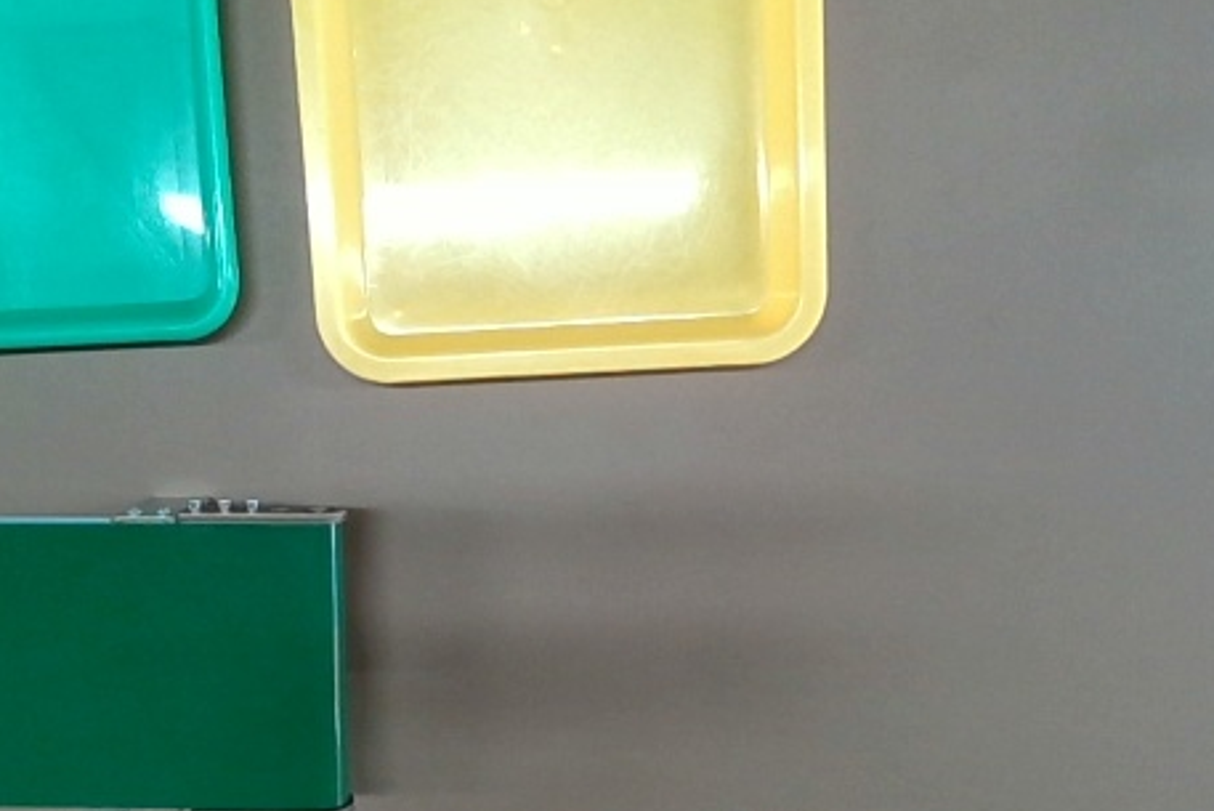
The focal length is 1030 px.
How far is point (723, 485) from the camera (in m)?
0.567
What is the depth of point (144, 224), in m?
0.553
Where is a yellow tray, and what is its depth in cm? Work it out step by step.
Location: (561, 27)
Opposite edges: (305, 106), (823, 99)
Size in pixels = sqrt((823 - 305)^2 + (106 - 99)^2) = 518 px
Physical size: about 26.5 cm
Depth = focal length * physical size / size in pixels = 1030 * 26.5 / 518 = 52.7 cm
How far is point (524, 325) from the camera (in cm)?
56.0
